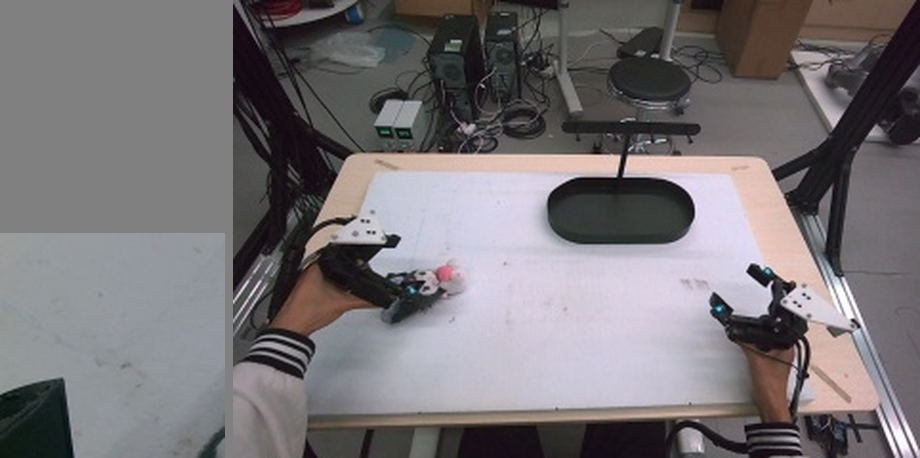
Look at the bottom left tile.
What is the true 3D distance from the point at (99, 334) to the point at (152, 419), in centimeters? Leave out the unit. 6.1
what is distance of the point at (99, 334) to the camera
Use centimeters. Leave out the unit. 24.5
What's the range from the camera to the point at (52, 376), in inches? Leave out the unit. 9.4
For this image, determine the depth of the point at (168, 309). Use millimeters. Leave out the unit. 240
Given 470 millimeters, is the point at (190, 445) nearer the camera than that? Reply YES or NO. YES
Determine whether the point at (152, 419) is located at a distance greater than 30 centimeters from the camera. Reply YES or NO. NO
